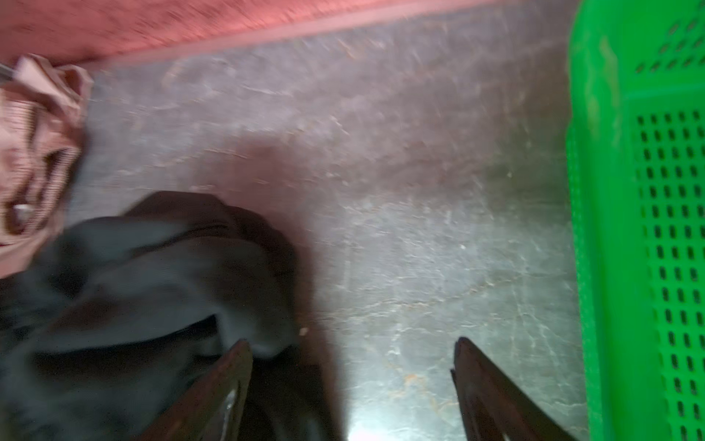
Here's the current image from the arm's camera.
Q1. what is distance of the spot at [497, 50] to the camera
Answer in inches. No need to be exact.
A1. ~8 inches

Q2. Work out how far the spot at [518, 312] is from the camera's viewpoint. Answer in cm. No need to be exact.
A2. ~17 centimeters

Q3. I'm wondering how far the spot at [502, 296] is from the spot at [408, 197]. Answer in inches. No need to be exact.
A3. ~4 inches

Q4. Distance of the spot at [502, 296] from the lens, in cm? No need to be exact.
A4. ~18 centimeters

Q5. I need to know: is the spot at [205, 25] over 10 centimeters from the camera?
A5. yep

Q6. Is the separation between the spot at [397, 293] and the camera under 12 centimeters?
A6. nope

